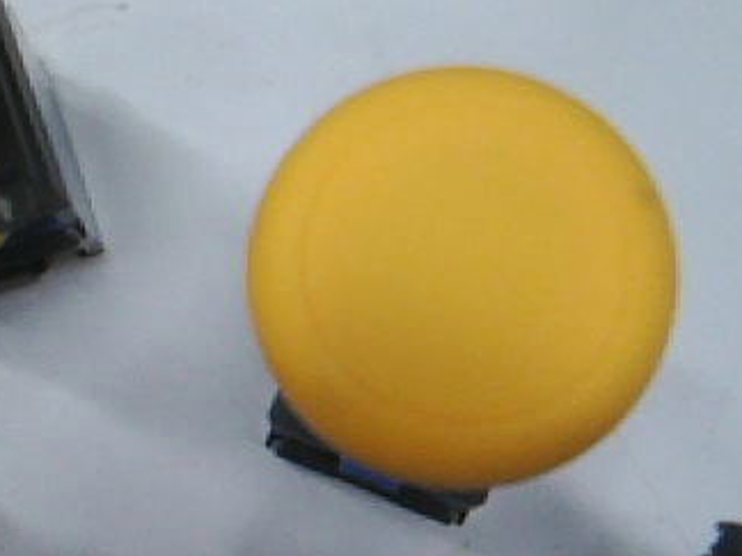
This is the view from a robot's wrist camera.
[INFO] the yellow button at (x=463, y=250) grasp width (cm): 3.7
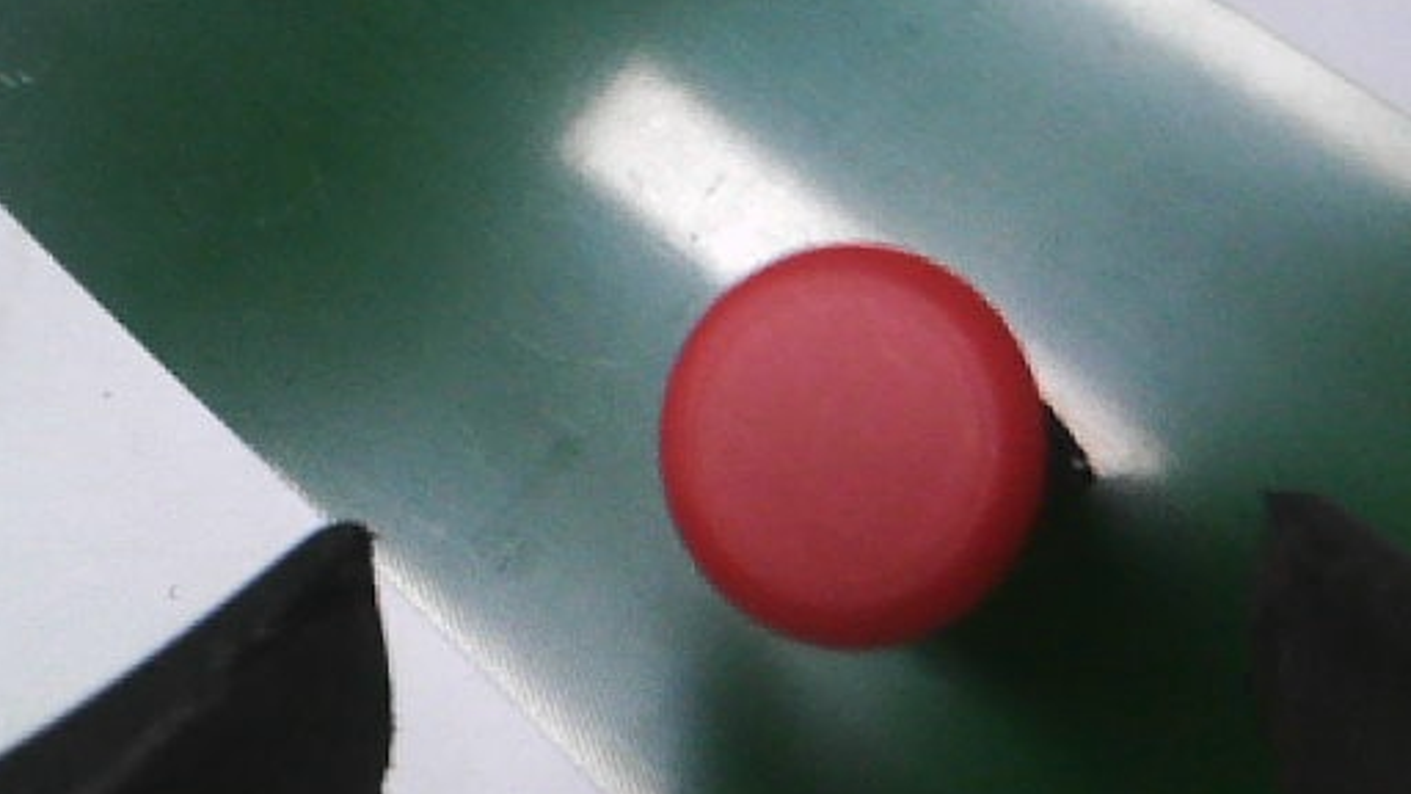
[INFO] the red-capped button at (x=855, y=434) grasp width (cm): 3.4
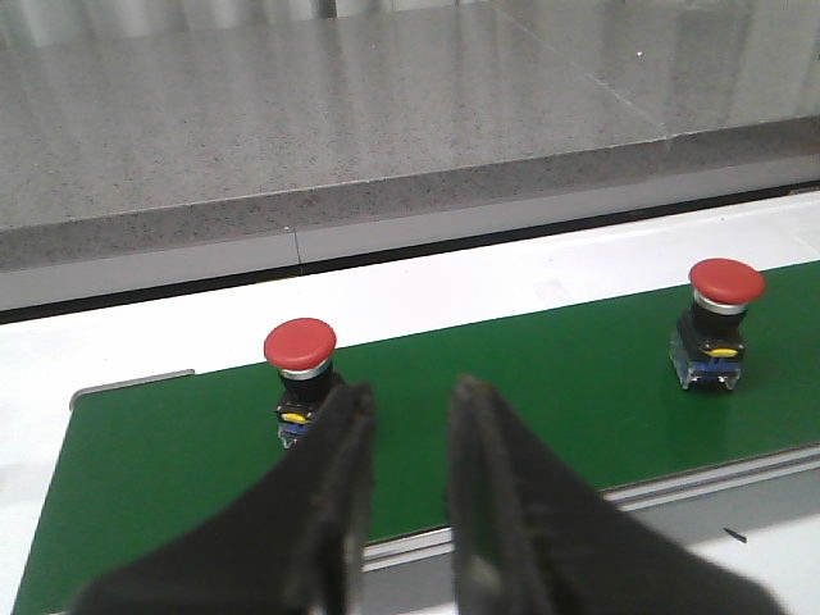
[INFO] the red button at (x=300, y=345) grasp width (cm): 3.5
